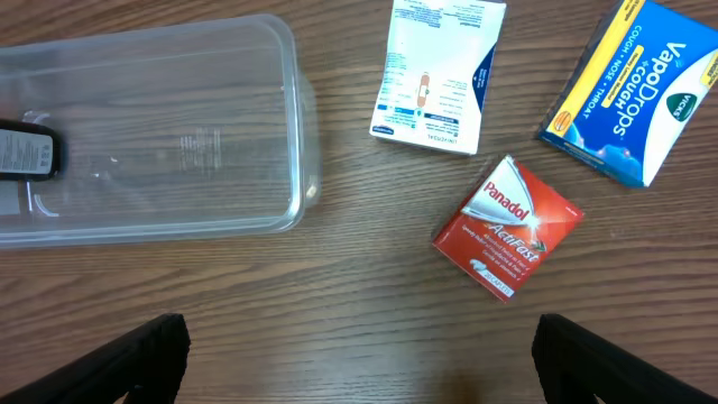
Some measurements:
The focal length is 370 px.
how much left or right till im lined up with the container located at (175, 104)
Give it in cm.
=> My estimate is 16.8 cm left.
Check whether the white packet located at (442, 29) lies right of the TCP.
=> yes
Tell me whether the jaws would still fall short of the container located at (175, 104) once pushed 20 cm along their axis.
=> yes
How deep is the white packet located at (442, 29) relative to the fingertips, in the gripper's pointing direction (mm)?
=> Close to 218 mm.
